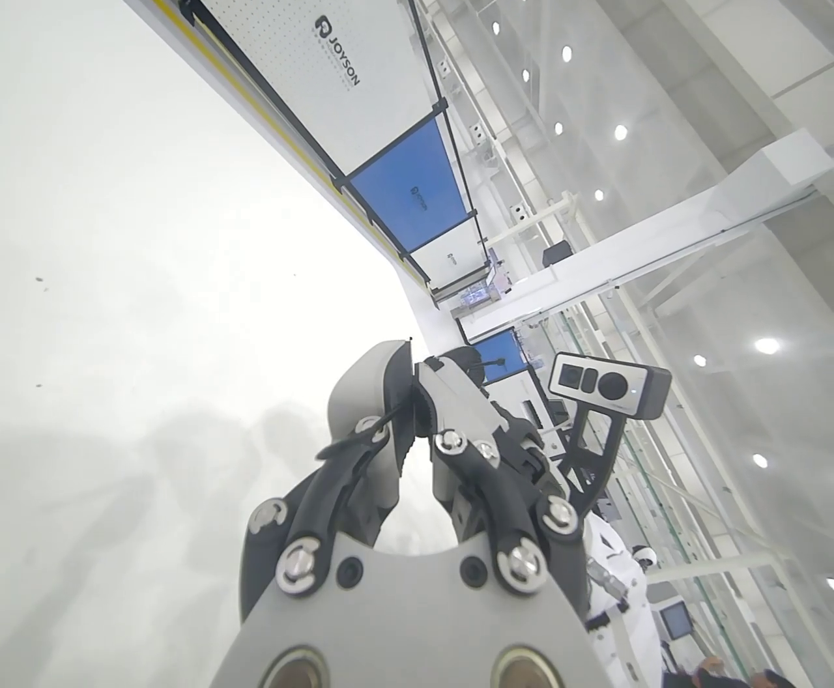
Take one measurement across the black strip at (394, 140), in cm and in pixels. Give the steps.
Actual size ≈ 80.6 cm
Endpoints: (336, 186), (446, 101)
Apparent size = √((446 - 336)² + (186 - 101)²) = 139 px
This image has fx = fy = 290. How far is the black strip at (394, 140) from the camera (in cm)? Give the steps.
Distance from the camera = focal length · actual size / apparent size = 290 · 80.6 / 139 = 168.2 cm
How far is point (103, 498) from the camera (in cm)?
11.9
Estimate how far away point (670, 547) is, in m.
4.12
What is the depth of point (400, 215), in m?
2.26
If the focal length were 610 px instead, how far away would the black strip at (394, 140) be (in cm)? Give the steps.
Distance from the camera = focal length · actual size / apparent size = 610 · 80.6 / 139 = 353.7 cm
